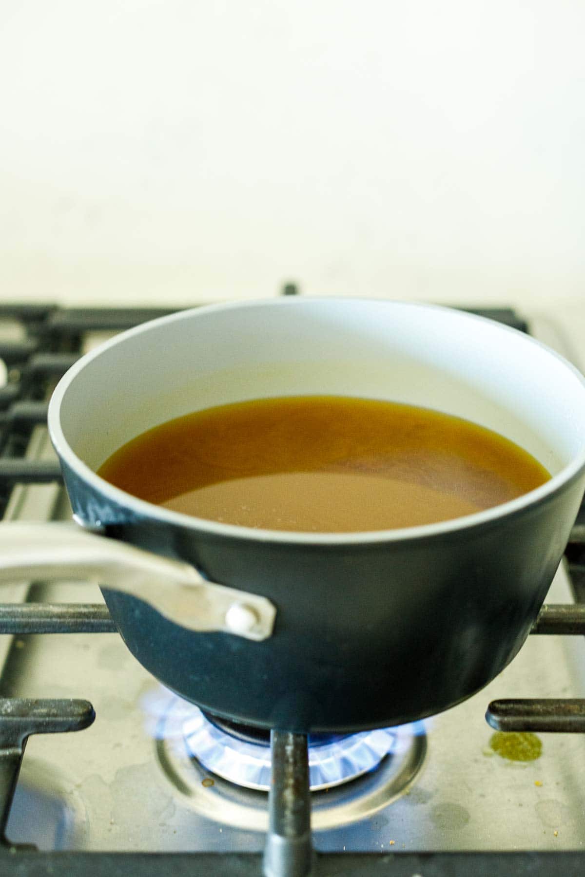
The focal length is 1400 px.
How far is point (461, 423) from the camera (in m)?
0.536
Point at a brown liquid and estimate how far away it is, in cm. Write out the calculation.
Pixel: (323, 467)
Endpoints: (106, 463), (548, 473)
Size in pixels = sqrt((548 - 106)**2 + (473 - 463)**2) = 442 px
Actual size ~ 16.0 cm
Distance = focal length * actual size / size in pixels = 1400 * 16.0 / 442 = 50.7 cm
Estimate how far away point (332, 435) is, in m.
0.531
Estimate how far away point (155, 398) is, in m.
0.514
